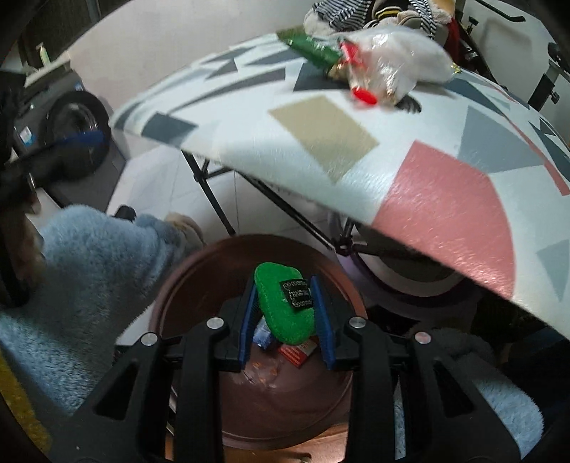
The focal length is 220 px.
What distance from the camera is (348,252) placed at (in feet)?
1.128

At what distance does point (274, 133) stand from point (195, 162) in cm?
40.4

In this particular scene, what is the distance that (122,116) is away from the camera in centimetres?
27.6

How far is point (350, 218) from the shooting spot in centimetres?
10.0

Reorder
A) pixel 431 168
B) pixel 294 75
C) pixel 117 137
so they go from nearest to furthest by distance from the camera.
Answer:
pixel 431 168 → pixel 294 75 → pixel 117 137

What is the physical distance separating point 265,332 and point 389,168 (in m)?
0.359

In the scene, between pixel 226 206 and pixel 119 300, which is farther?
pixel 226 206

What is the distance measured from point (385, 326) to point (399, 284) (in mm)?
168

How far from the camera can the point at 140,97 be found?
319mm

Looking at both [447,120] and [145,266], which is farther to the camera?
[145,266]

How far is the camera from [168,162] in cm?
102.6

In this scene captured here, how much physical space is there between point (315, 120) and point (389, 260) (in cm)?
30.2

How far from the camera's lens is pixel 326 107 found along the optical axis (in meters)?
0.143

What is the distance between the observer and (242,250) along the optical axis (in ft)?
0.922

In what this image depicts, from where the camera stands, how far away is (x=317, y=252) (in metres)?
0.250

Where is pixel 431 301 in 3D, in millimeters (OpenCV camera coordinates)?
(270, 134, 323)

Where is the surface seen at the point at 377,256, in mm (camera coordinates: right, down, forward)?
(162, 50, 360)

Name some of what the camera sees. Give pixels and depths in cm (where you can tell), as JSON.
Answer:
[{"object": "patterned table", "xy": [320, 135], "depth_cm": 12.2}, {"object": "washing machine", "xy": [73, 128]}, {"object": "brown round bin", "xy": [199, 270], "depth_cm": 27.4}]
